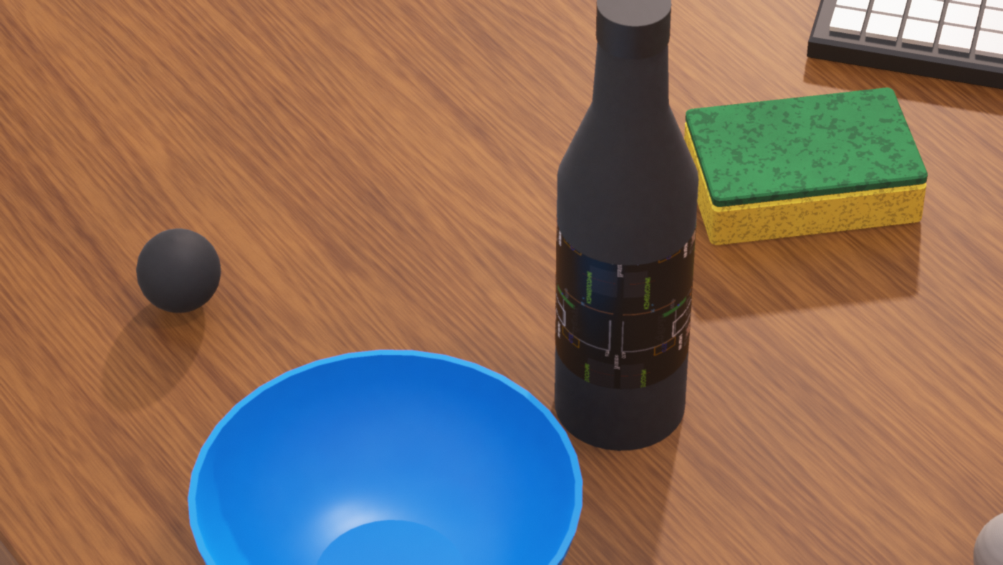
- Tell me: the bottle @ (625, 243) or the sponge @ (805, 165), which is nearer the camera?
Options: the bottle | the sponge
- the bottle
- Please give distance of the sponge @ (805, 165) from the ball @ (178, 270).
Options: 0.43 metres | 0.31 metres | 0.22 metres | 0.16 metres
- 0.31 metres
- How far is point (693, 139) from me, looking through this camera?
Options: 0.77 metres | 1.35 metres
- 1.35 metres
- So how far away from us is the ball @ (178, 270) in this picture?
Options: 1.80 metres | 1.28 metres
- 1.28 metres
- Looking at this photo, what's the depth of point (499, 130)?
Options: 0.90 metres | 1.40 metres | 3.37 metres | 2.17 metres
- 1.40 metres
